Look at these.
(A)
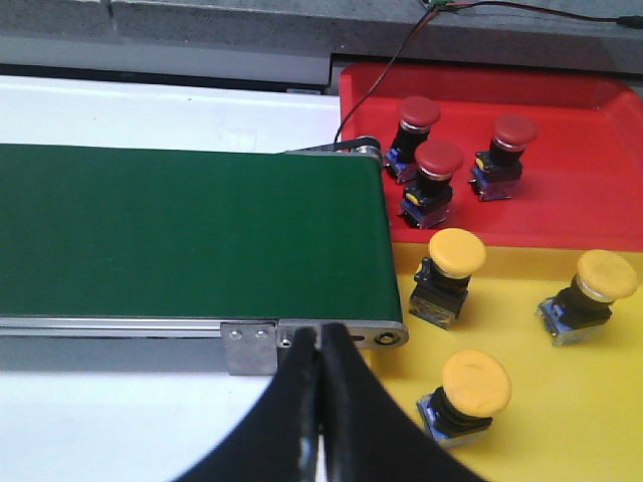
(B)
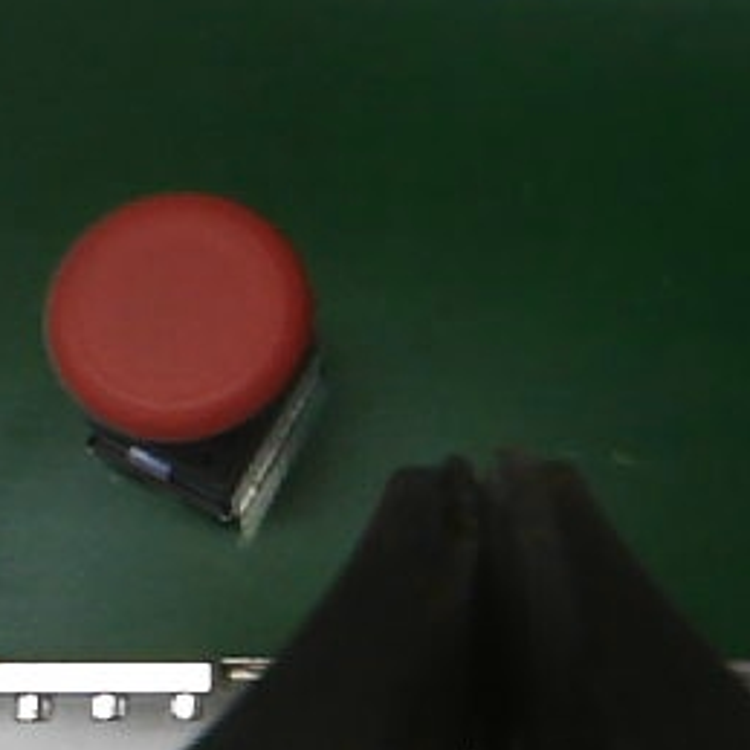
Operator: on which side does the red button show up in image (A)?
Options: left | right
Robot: right
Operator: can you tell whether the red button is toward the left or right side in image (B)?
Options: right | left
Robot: left
